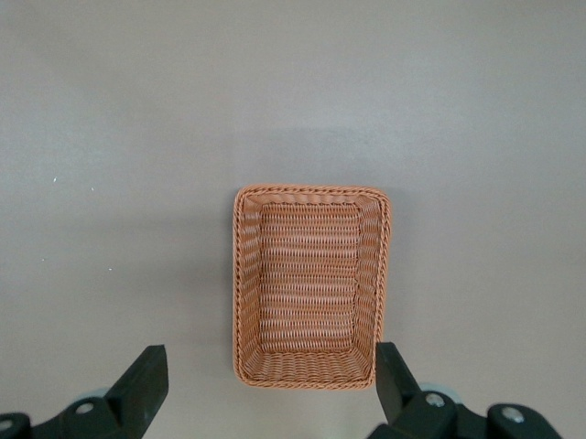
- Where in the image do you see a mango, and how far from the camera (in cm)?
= mango not found
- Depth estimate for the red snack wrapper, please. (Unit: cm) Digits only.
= not found
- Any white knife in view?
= no
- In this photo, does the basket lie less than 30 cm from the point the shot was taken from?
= no
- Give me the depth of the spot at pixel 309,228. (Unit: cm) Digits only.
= 60.3
